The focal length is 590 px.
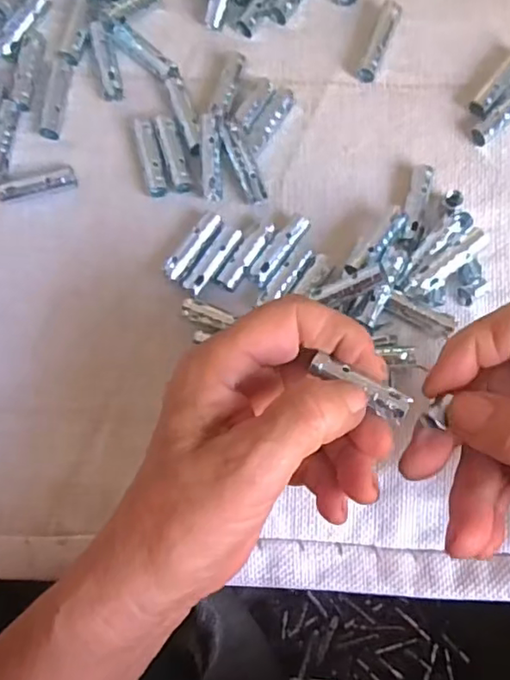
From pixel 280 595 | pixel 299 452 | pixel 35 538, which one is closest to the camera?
pixel 299 452

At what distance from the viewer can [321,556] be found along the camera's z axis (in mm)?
263

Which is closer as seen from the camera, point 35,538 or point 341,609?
point 35,538

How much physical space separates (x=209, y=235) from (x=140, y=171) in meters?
0.051

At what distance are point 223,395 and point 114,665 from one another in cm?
11.3

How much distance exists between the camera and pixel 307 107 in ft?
1.063

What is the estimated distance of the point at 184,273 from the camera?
0.977 feet

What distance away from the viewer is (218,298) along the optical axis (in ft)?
0.963

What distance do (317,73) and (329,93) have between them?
1.2 centimetres

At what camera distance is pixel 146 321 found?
11.87 inches

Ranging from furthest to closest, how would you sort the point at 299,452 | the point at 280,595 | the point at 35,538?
the point at 280,595 → the point at 35,538 → the point at 299,452

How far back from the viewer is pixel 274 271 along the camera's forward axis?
0.293m

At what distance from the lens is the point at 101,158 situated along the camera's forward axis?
327mm

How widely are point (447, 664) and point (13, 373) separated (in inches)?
17.13

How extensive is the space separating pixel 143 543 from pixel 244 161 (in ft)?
0.638

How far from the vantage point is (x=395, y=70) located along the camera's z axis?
325 mm

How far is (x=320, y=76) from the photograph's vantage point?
12.90 inches

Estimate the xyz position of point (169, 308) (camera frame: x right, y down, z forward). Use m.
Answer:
(-0.042, -0.011, 0.302)

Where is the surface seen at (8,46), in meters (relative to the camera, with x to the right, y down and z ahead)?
(-0.126, -0.144, 0.337)

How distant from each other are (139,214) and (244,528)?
0.191 m

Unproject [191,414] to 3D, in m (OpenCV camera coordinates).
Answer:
(-0.021, 0.027, 0.195)

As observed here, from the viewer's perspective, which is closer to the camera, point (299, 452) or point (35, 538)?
point (299, 452)
